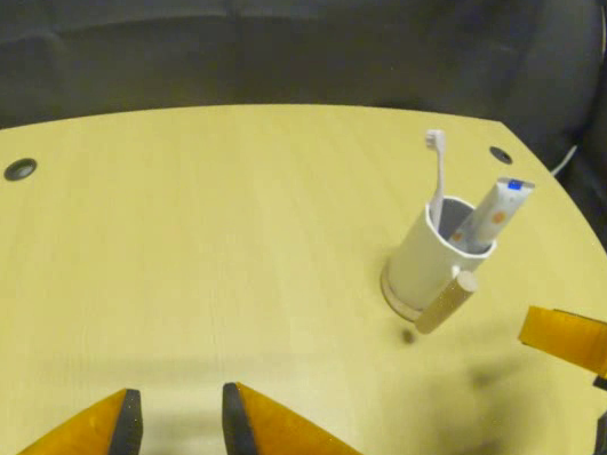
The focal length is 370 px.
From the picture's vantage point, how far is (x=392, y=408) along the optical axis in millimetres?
325

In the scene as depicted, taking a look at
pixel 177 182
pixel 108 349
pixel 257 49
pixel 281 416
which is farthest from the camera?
pixel 257 49

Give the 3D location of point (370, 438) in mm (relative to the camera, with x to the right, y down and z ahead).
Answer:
(86, 220, 297)

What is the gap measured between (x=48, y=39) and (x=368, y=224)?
0.666 meters

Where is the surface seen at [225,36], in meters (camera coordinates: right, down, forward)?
(-0.110, -0.408, 0.593)

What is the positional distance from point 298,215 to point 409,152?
31.2 centimetres

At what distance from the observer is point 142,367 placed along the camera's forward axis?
29.7cm

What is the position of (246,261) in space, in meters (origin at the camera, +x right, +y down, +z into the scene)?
(-0.066, 0.044, 0.419)

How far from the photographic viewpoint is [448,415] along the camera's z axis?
0.331 meters

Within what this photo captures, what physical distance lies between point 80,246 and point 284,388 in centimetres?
30.5

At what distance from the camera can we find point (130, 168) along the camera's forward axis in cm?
50.4

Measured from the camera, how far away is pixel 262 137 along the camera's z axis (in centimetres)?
61.5

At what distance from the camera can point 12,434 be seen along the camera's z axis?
20.3 centimetres

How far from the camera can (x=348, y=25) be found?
63.4cm

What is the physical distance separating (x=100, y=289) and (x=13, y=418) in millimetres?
190

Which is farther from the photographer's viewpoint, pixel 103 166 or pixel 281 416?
pixel 103 166

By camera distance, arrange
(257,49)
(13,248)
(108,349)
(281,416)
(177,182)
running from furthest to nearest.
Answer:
1. (257,49)
2. (177,182)
3. (13,248)
4. (108,349)
5. (281,416)

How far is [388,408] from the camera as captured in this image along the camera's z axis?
0.325 m

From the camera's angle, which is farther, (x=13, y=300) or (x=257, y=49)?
(x=257, y=49)

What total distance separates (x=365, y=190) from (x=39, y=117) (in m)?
0.651

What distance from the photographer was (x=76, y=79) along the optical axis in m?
0.554

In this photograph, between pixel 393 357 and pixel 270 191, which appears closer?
pixel 393 357

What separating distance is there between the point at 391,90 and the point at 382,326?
60.3cm
